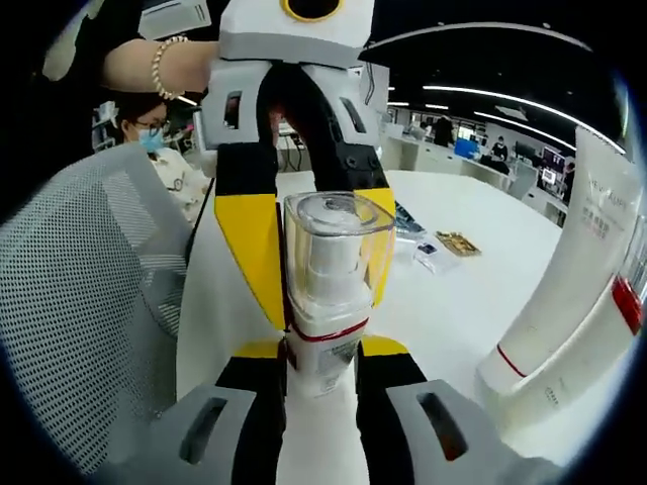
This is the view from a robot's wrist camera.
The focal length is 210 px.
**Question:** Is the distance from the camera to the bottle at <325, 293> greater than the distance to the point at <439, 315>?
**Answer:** nope

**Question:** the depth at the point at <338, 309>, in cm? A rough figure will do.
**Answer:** Close to 7 centimetres.

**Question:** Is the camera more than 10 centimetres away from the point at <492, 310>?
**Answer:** yep

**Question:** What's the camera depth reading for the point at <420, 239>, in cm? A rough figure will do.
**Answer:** The depth is 29 centimetres.

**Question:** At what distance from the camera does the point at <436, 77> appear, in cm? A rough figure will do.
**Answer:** 330 centimetres.

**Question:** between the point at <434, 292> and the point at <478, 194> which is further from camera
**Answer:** The farther one is the point at <478, 194>.

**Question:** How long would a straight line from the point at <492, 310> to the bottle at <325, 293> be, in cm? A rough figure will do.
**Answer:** My estimate is 22 centimetres.

